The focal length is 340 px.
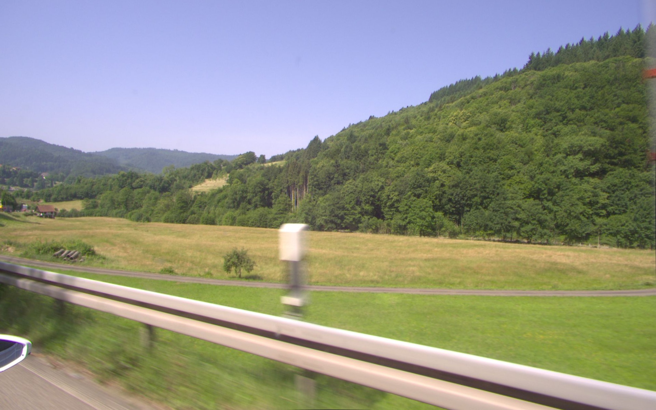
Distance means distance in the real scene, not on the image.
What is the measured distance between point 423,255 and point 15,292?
69.7 m

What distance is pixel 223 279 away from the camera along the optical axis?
4761cm

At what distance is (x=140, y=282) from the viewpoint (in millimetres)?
43046

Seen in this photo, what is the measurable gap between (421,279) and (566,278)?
2319 centimetres

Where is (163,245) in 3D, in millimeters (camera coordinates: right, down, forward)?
(-38639, 7650, 78739)

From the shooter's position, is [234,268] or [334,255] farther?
[334,255]

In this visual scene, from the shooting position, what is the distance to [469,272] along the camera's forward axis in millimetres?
55143

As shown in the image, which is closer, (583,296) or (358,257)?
(583,296)

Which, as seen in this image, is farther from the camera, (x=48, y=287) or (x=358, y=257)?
(x=358, y=257)

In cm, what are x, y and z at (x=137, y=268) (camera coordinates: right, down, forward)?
(-2891, 826, 5082)

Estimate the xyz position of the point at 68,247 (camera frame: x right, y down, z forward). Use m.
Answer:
(-44.43, 5.88, 57.42)

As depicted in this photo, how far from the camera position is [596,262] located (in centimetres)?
6291

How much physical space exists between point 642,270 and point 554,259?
12.4 m

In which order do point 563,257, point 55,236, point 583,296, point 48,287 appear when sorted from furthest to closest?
point 563,257, point 55,236, point 583,296, point 48,287

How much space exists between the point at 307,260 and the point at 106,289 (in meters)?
33.5

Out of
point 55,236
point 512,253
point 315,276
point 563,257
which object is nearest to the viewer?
point 315,276

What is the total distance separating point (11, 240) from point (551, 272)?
93661mm

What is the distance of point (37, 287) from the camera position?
14.5 ft

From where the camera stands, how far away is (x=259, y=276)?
52.6 metres

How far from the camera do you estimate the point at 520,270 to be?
5542 centimetres

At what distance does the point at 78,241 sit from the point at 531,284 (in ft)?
244

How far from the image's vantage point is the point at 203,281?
45468mm

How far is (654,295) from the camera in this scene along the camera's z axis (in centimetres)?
4354
